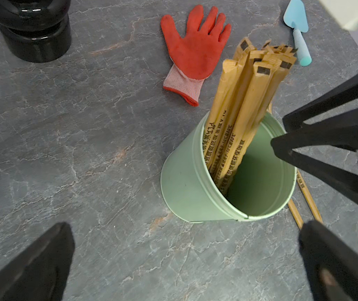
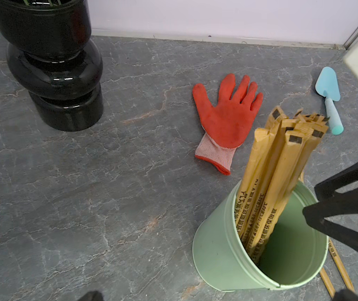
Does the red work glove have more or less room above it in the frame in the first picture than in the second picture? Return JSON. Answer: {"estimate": "less"}
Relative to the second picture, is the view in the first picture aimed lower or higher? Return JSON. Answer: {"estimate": "lower"}
